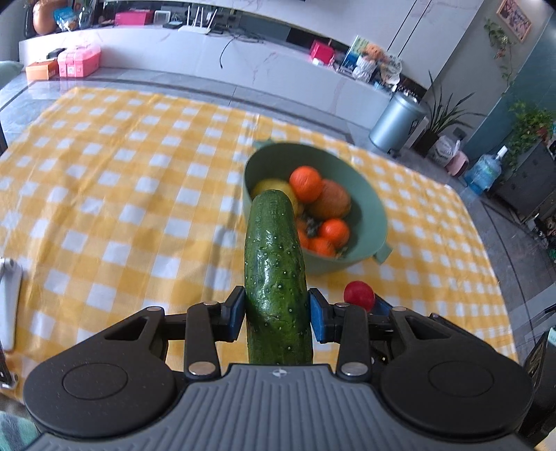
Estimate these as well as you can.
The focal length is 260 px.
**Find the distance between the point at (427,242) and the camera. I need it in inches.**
about 18.3 inches

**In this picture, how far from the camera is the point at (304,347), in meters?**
about 0.119 meters

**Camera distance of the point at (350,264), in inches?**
about 10.7 inches

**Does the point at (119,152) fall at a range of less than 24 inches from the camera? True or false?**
true

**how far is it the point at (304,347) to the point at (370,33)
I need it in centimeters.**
about 198.3 centimeters

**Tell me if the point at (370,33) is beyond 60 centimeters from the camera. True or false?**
true

